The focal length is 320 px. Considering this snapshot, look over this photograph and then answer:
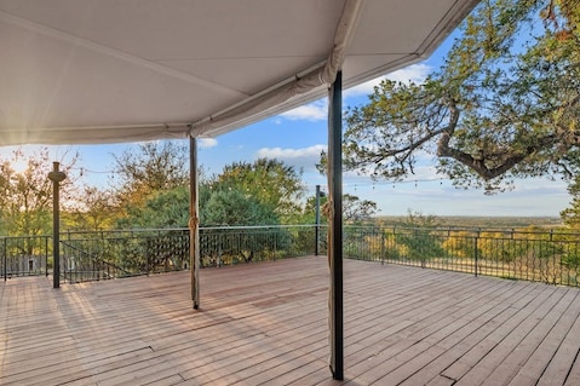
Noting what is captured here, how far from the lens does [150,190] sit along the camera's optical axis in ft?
34.5

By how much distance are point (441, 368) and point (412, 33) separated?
2.37m

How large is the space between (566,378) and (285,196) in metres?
8.69

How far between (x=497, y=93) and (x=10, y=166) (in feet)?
45.3

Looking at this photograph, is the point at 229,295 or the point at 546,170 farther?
the point at 546,170

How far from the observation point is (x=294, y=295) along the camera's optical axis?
450 centimetres

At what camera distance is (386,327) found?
334cm

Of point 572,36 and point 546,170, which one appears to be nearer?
point 572,36

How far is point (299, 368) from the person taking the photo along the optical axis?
2.34 metres

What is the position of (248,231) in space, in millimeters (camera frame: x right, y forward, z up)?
(-1119, 8197, -1042)

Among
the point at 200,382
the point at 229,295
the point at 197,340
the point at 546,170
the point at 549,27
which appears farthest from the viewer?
the point at 546,170

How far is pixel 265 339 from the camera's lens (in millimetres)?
2867

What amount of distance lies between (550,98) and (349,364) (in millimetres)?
6329

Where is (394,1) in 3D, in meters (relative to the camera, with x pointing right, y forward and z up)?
(0.50, 1.72, 0.94)

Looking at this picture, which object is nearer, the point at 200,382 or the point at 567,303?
the point at 200,382

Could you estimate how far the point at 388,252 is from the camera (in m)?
8.18

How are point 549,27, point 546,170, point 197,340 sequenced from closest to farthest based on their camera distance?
point 197,340 → point 549,27 → point 546,170

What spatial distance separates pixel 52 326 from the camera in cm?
300

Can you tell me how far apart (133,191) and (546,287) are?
10.9 m

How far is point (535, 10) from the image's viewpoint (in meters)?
5.87

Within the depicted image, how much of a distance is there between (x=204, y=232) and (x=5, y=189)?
7.89 m

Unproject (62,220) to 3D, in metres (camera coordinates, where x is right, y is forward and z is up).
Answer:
(-8.27, 10.59, -1.01)

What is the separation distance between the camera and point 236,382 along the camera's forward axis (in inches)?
82.1
